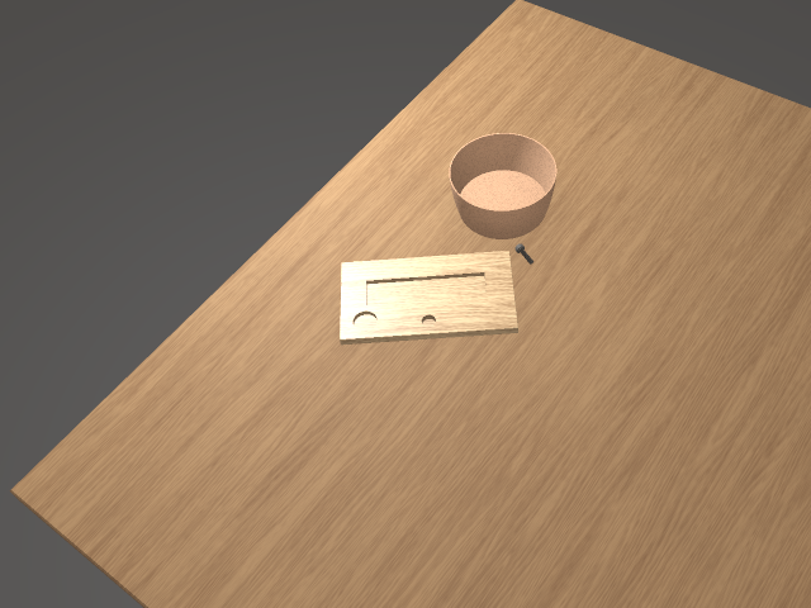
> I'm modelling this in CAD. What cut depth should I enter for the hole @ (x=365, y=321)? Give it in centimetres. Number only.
0.7
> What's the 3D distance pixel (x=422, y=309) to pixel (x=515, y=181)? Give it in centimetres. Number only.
23.3
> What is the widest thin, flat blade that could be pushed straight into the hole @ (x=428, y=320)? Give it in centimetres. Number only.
1.7
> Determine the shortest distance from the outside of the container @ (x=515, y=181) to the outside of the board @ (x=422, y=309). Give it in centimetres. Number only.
2.4
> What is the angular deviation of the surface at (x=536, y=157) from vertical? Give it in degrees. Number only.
7
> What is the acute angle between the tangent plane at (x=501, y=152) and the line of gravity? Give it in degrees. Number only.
8
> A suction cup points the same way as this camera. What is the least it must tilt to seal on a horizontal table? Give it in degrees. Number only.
36
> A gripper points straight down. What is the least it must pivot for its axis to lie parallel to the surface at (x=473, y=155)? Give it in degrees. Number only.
7
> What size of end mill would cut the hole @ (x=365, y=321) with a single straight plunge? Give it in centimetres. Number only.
2.9
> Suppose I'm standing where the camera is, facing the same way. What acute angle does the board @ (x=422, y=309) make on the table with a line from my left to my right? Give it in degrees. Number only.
1
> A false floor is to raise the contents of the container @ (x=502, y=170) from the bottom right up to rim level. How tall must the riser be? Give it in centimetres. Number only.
5.7
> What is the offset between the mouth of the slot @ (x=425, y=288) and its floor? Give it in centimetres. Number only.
0.7
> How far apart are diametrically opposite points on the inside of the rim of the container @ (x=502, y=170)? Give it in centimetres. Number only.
12.8
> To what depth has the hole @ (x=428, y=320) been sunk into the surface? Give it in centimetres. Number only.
0.8
